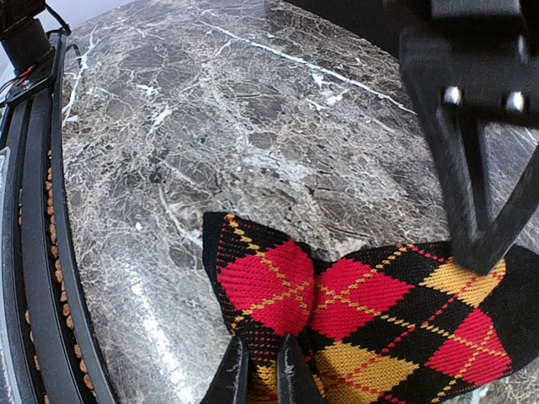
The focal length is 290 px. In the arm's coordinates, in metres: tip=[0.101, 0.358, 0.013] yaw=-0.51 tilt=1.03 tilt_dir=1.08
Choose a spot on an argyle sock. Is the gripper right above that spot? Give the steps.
Argyle sock: at (407, 327)
Going straight down, the gripper lands at: (264, 351)
Error right in the image ≈ 0.058 m
Error up in the image ≈ 0.004 m
Image right, in the arm's axes = (cos(yaw), sin(yaw)) = (cos(-0.51), sin(-0.51)) = (0.873, -0.488)
Image up, in the arm's axes = (-sin(yaw), cos(yaw)) = (0.488, 0.873)
Move = error right · image right + error up · image up = 0.058 · (0.873, -0.488) + 0.004 · (0.488, 0.873) = (0.053, -0.025) m
New position = tip + move = (0.101, 0.358) + (0.053, -0.025) = (0.154, 0.333) m
Distance to move = √(0.053² + (-0.025)²) = 0.059 m
Lined up (within 0.02 m)? 0.059 ≥ 0.02, so no
